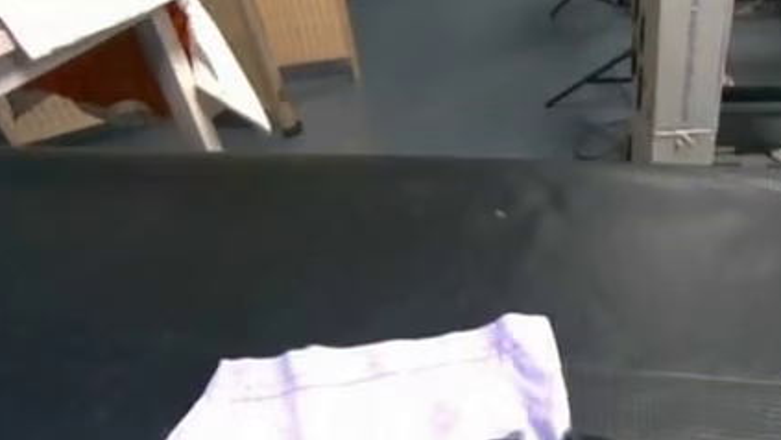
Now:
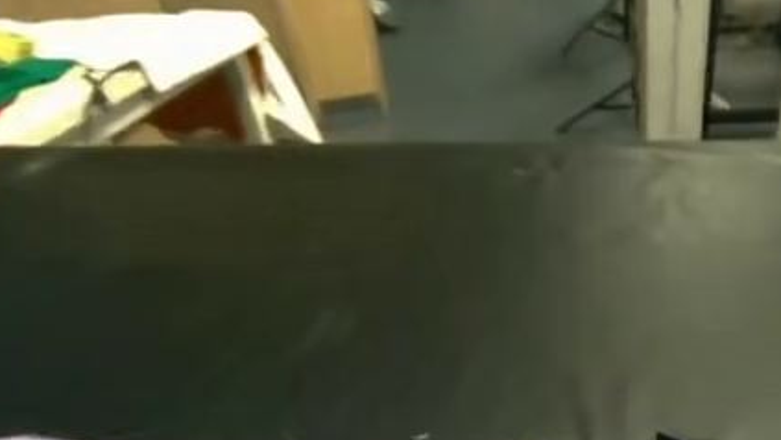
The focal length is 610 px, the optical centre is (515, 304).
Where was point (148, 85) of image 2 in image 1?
[16, 49]
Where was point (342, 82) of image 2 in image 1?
[307, 45]
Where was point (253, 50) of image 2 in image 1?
[175, 7]
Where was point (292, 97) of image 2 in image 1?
[230, 67]
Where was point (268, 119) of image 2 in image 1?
[199, 94]
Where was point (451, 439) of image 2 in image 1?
out of view
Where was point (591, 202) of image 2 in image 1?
[620, 277]
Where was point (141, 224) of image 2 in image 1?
out of view
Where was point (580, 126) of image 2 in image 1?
[570, 101]
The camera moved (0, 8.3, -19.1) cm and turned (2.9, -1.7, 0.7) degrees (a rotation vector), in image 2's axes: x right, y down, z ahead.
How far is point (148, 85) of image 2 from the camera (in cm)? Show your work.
Same point in image 1: (16, 49)
Lens distortion: small
Corrected for the turn = (16, 49) rotated by (-2.9, 1.7, -0.7) degrees = (52, 96)
Disparity in x = 52 - 148 = -96 px
Pixels from centre = 52 - 515 = -463 px
Depth = (focal length · move right - pixels from centre · move ahead) / disparity = (610 · 0 - (-463) · (-19.1)) / (-96) = (0 - 8843.3) / (-96) = -8843.3 / (-96) = 92.1 cm
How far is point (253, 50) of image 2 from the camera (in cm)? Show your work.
Same point in image 1: (175, 7)
Lens distortion: small
Corrected for the turn = (175, 7) rotated by (-2.9, 1.7, -0.7) degrees = (202, 52)
Disparity in x = 202 - 253 = -51 px
Pixels from centre = 202 - 515 = -313 px
Depth = (focal length · move right - pixels from centre · move ahead) / disparity = (610 · 0 - (-313) · (-19.1)) / (-51) = (0 - 5978.3) / (-51) = -5978.3 / (-51) = 117.2 cm
